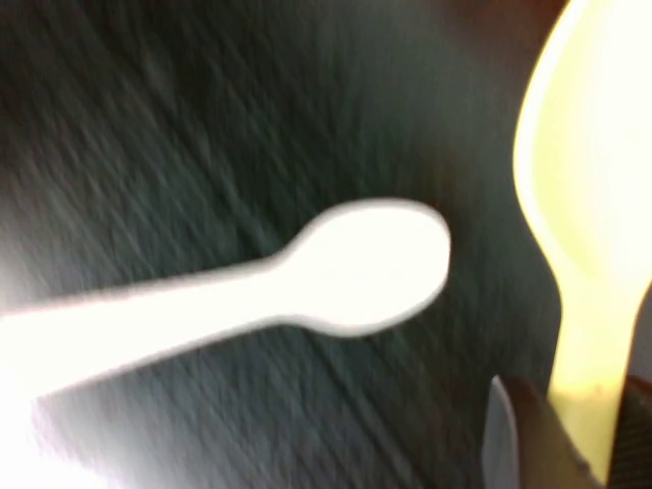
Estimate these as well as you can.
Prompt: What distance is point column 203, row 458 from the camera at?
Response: Around 23.3 centimeters.

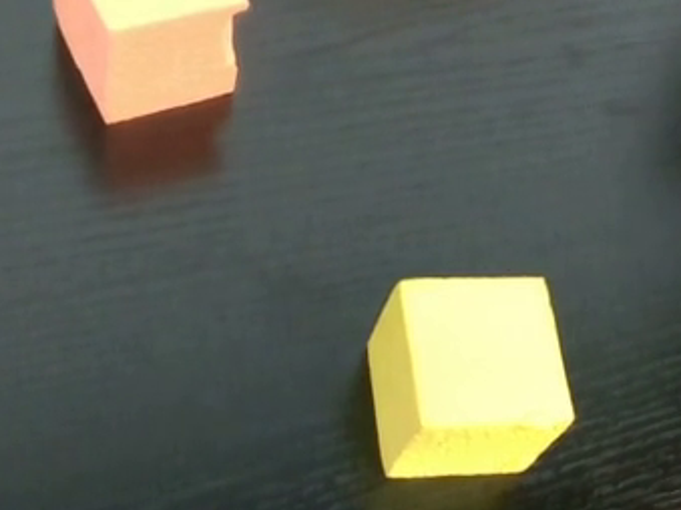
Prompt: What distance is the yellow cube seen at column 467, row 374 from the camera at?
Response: Around 26.8 centimeters.

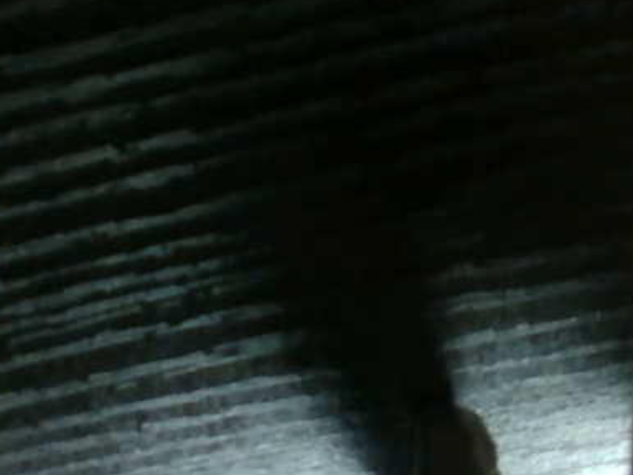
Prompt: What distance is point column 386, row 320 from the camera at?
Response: Around 11.2 centimeters.

